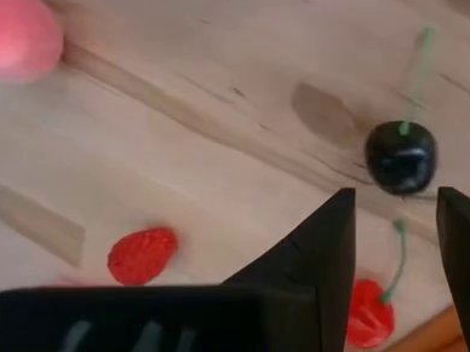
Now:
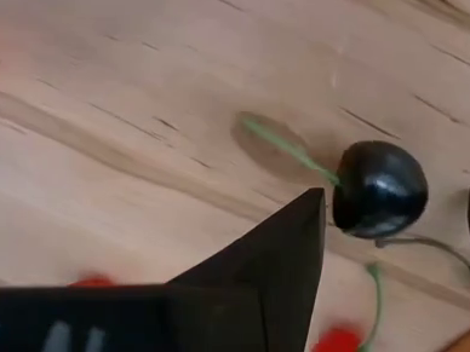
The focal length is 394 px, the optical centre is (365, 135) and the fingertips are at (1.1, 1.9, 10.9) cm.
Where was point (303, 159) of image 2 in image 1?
[347, 125]
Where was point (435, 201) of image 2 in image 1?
[451, 162]
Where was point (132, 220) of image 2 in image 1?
[199, 175]
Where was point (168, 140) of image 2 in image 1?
[239, 107]
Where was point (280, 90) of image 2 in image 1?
[334, 67]
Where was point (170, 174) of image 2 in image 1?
[236, 136]
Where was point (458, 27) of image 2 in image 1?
out of view
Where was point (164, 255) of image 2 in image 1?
[221, 208]
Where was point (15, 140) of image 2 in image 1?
[112, 102]
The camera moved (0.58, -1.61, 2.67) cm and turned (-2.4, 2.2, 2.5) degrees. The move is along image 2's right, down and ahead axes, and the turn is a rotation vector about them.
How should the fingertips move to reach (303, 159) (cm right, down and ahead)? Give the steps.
Match in image 1: (347, 125)
Lens distortion: small
With the camera's turn undone = (347, 125) rotated by (2.4, -2.2, -2.5) degrees = (331, 110)
Disparity in y = 110 − 159 = -49 px
Pixels from centre = 110 − 135 = -25 px
Depth = (focal length × move down − pixels from centre × move ahead) ÷ disparity = (394 × (-1.61) − (-25) × 2.67) ÷ (-49) = (-634.34 − (-66.75)) ÷ (-49) = -567.59 ÷ (-49) = 11.6 cm
Right of the camera = (x − centre x) × depth ÷ focal length = (303 − 365) × 11.6 ÷ 394 = -1.8 cm
Down from the camera = (y − centre y) × depth ÷ focal length = (159 − 135) × 11.6 ÷ 394 = 0.7 cm
From the fingertips = (right, down, depth) − fingertips = (-1.8, 0.7, 11.6) − (1.1, 1.9, 10.9) = (-2.9, -1.2, 0.7) cm
Between the fingers? maybe
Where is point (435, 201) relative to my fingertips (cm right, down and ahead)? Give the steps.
Match in image 1: (451, 162)
Lens distortion: small
With the camera's turn undone = (451, 162) rotated by (2.4, -2.2, -2.5) degrees = (436, 142)
Disparity in y = 142 − 201 = -59 px
Pixels from centre = 142 − 135 = 7 px
Depth = (focal length × move down − pixels from centre × move ahead) ÷ disparity = (394 × (-1.61) − 7 × 2.67) ÷ (-59) = (-634.34 − 18.69) ÷ (-59) = -653.03 ÷ (-59) = 11.1 cm
Right of the camera = (x − centre x) × depth ÷ focal length = (435 − 365) × 11.1 ÷ 394 = 2.0 cm
Down from the camera = (y − centre y) × depth ÷ focal length = (201 − 135) × 11.1 ÷ 394 = 1.9 cm
From the fingertips = (right, down, depth) − fingertips = (2.0, 1.9, 11.1) − (1.1, 1.9, 10.9) = (0.9, 0.0, 0.2) cm
Between the fingers? yes
